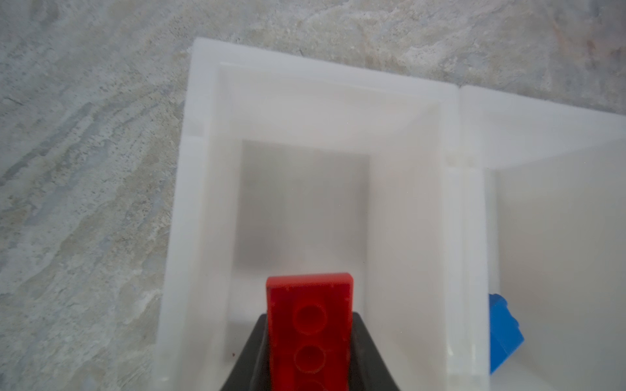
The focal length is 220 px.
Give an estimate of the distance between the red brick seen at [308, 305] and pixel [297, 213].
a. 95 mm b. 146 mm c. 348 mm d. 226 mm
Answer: a.
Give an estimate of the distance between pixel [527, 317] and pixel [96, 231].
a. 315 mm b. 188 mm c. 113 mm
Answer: a.
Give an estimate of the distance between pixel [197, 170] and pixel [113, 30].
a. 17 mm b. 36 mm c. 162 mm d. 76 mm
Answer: c.
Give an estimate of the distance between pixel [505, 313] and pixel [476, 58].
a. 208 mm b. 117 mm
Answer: a.
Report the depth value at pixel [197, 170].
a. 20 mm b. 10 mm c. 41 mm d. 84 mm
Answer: d.
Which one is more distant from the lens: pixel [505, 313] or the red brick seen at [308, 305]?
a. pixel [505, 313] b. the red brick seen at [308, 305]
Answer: a.
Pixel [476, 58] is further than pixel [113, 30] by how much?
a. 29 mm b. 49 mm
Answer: b.
